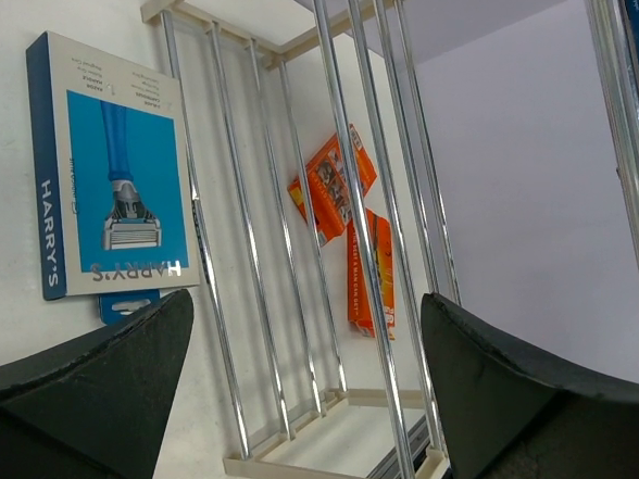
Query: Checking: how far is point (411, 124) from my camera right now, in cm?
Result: 42.9 cm or so.
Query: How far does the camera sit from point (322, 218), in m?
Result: 0.579 m, roughly.
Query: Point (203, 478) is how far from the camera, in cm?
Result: It's 37.5 cm away.
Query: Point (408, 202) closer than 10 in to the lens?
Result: No.
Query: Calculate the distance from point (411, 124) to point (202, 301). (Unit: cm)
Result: It's about 26.9 cm.
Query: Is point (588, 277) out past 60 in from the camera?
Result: No.
